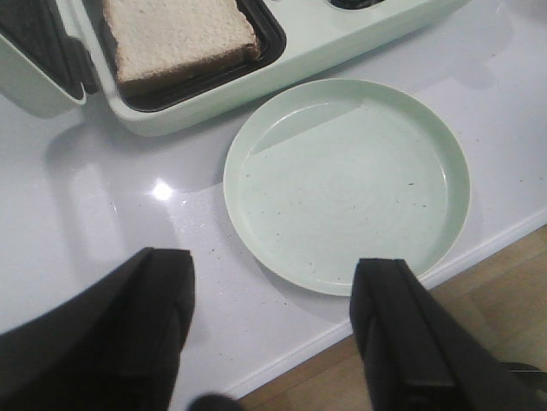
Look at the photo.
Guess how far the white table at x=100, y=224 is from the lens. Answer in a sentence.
The camera is 14 inches from the white table at x=100, y=224.

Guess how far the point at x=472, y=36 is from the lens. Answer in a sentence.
The camera is 16 inches from the point at x=472, y=36.

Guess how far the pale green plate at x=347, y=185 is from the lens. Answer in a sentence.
The camera is 13 inches from the pale green plate at x=347, y=185.

